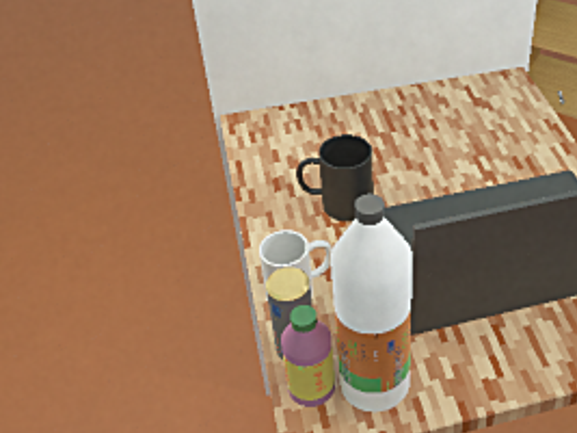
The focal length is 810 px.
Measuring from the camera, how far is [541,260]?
100.9 centimetres

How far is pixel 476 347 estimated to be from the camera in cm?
105.4

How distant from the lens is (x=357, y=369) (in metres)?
0.95

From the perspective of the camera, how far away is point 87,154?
9.290ft

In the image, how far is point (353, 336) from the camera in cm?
91.2

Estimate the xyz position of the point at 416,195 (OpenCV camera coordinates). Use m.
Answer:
(0.203, -0.032, 1.271)

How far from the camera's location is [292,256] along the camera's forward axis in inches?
44.88

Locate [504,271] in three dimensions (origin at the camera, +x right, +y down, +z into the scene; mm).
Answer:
(276, 72, 1009)

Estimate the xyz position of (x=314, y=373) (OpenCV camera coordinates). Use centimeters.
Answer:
(3.2, 18.5, 97.3)

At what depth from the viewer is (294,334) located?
3.116 ft

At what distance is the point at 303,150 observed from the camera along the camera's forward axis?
137.6 cm

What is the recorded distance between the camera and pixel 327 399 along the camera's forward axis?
1.02 metres

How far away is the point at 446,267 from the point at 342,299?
166 millimetres
